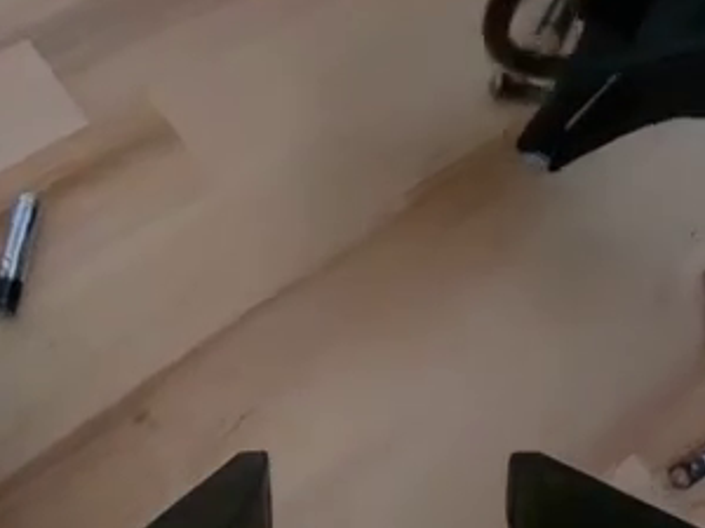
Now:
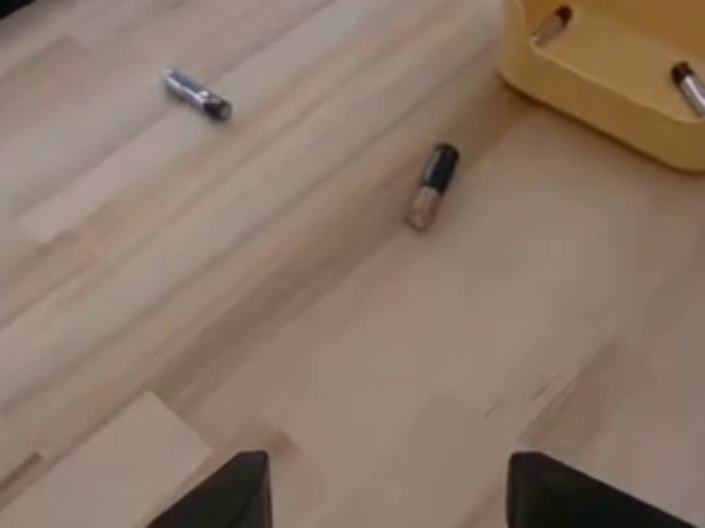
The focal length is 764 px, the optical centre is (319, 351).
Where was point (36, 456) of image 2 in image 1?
out of view
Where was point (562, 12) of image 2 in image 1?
out of view
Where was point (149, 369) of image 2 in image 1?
[35, 18]
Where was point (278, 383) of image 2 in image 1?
[177, 73]
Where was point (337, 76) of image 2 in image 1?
out of view
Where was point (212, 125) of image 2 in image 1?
out of view
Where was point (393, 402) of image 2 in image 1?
[293, 125]
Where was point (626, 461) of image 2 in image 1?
[501, 240]
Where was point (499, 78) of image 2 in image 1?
out of view
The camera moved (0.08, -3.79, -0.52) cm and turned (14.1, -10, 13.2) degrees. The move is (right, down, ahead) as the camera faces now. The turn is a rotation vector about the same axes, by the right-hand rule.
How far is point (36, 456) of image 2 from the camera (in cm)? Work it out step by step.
Same point in image 1: out of view, so can't triangulate
Depth ≈ 31.2 cm
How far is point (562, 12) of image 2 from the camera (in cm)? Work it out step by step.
Same point in image 1: out of view, so can't triangulate
Depth ≈ 44.8 cm
